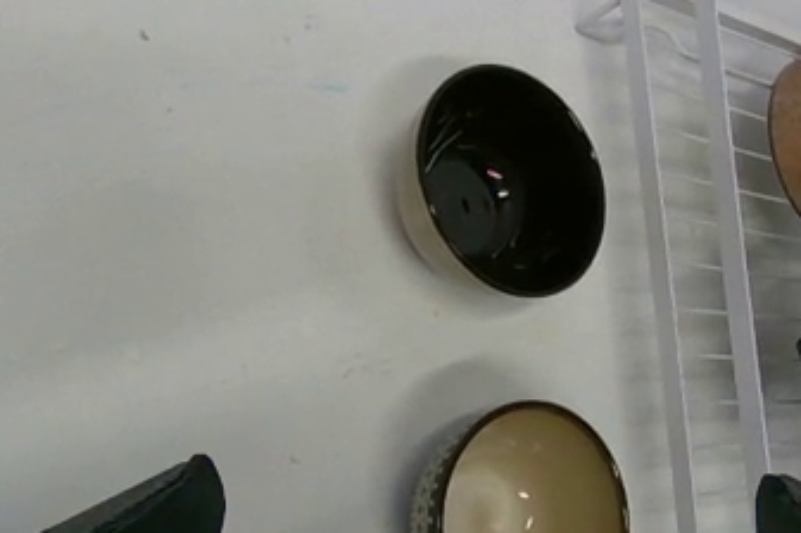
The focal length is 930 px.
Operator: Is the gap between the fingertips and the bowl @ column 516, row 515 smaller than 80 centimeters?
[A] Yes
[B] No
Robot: A
